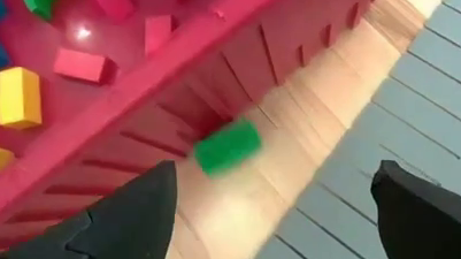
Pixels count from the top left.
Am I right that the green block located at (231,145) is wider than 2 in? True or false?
False
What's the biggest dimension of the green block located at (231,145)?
Approx. 6.5 cm
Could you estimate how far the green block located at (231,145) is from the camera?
Approx. 36.4 cm
